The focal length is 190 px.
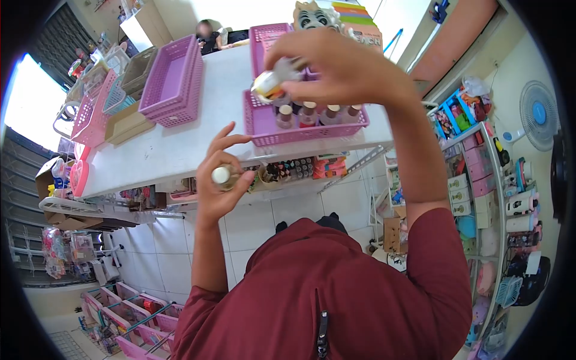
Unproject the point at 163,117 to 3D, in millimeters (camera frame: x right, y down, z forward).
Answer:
(-288, -139, 360)

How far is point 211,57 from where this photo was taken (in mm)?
468

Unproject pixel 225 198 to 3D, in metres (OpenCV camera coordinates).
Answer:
(-0.086, 0.033, 0.264)

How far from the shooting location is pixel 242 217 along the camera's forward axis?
54.74 inches

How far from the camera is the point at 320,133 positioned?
1.209ft

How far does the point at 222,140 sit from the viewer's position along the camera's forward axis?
0.909 feet

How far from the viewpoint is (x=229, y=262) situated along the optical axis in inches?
51.83

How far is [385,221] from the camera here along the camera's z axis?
34.41 inches

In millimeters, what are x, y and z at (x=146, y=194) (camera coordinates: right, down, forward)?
(-652, 89, 695)

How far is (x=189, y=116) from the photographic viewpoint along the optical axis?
390 millimetres

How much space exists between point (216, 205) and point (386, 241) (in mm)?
933

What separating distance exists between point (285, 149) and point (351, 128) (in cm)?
14.8

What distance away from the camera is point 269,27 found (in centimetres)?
41.4

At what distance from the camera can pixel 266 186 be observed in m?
0.828
